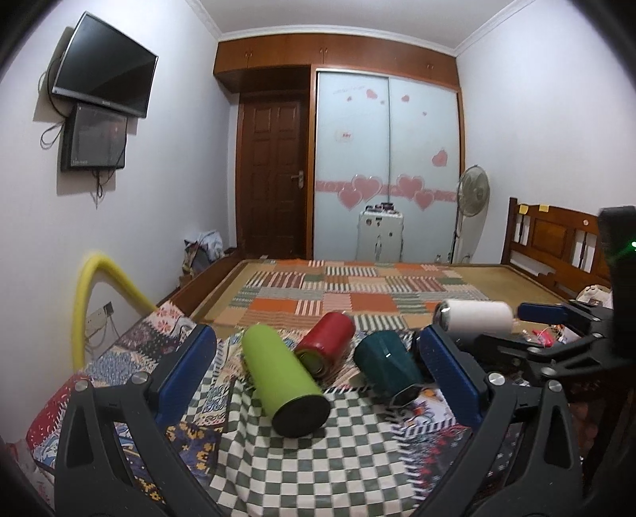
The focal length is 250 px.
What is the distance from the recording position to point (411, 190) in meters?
2.136

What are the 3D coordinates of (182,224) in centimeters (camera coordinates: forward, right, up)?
(173.4, -108.9, 25.1)

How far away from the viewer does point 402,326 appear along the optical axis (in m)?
0.771

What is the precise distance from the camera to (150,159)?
121.0cm

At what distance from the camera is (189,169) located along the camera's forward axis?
1.757 m

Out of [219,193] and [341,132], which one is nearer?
[341,132]

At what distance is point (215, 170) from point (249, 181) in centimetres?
48.5

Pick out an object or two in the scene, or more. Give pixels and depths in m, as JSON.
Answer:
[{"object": "teal cup", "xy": [384, 366], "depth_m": 0.254}, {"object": "red cup", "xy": [327, 344], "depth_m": 0.307}, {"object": "green tumbler", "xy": [284, 378], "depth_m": 0.227}]

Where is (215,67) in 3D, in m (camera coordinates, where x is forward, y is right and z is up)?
(1.759, -1.042, 1.905)

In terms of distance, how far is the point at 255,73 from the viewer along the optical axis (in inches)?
75.23

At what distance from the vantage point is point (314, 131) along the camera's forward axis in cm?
199.9

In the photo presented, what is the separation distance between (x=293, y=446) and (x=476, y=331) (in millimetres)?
305

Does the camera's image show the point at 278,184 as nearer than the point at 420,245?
No

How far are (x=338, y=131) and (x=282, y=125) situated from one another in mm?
855

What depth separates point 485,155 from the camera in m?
1.665

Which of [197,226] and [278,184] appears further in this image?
[278,184]

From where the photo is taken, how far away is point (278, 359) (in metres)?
0.261

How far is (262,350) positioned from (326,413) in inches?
4.32
